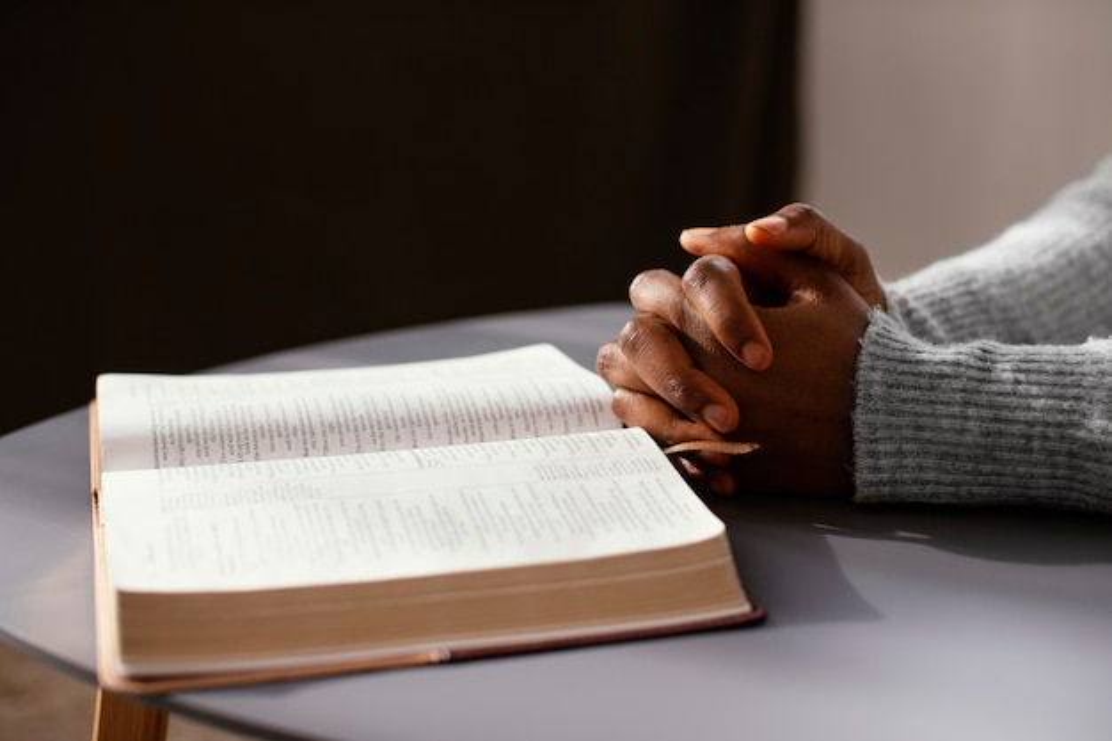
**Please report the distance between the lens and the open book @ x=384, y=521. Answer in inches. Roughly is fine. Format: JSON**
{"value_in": 29}

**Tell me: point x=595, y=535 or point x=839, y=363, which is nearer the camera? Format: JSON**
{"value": "point x=595, y=535"}

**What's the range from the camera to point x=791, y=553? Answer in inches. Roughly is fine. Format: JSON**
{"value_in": 31}

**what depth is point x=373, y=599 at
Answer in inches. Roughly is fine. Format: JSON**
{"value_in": 27}

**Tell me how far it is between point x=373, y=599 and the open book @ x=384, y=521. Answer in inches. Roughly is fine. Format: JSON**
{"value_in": 2}

